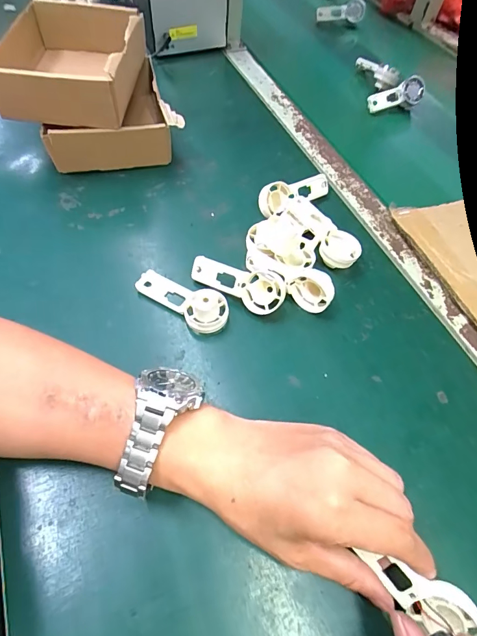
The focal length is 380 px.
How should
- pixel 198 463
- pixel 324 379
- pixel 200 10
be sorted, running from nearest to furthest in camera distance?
pixel 198 463
pixel 324 379
pixel 200 10

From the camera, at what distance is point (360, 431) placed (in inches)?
12.15

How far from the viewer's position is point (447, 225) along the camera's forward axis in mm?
433

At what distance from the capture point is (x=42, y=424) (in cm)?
24.7

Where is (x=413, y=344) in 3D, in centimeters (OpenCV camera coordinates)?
(16.3, 2.4, 35.6)

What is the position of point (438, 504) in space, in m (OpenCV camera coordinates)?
(0.147, 0.137, 0.284)

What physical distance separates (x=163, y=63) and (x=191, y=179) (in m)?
0.30

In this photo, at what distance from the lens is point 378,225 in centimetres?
43.8

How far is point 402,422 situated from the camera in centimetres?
31.5

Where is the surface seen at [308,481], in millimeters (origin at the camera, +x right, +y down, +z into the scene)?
(39, 91, 215)

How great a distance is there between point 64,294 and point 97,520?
0.20 m

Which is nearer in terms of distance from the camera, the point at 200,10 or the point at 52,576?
the point at 52,576

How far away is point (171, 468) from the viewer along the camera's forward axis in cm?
24.4

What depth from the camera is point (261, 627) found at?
0.24 metres

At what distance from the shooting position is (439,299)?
387mm

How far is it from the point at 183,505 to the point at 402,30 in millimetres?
1031

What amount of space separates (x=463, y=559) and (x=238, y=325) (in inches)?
9.43

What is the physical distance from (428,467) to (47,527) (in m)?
0.28

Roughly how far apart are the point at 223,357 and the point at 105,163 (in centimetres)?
28.9

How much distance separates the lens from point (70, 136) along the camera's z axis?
1.374 ft

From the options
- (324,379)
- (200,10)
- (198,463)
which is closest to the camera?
(198,463)

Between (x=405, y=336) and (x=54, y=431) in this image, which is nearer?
(x=54, y=431)

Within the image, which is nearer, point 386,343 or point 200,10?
point 386,343
